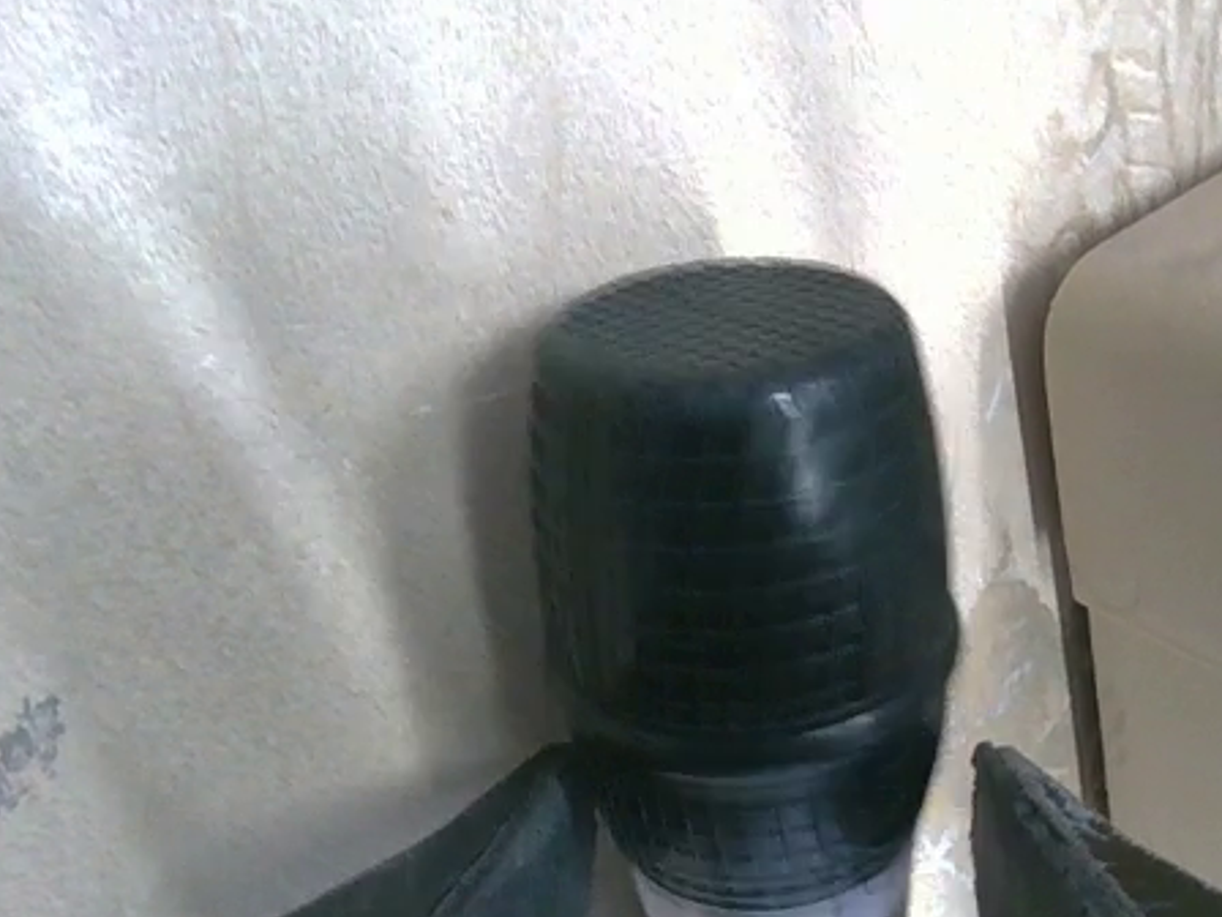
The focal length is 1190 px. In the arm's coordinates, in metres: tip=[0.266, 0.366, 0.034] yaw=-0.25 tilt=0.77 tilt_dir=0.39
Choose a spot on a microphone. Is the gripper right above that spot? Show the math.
Microphone: pixel (732, 440)
Going straight down, the gripper lands at: (775, 837)
Offset right in the image ≈ -0.016 m
Offset up in the image ≈ 0.055 m
Image right, in the arm's axes = (cos(yaw), sin(yaw)) = (cos(-0.25), sin(-0.25)) = (0.969, -0.247)
Image up, in the arm's axes = (-sin(yaw), cos(yaw)) = (0.247, 0.969)
Move = offset right × image right + offset up × image up = -0.016 × (0.969, -0.247) + 0.055 × (0.247, 0.969) = (-0.002, 0.057) m
New position = tip + move = (0.266, 0.366) + (-0.002, 0.057) = (0.264, 0.423) m
Distance to move = √((-0.002)² + 0.057²) = 0.057 m
Lined up (within 0.02 m)? 0.057 ≥ 0.02, so no
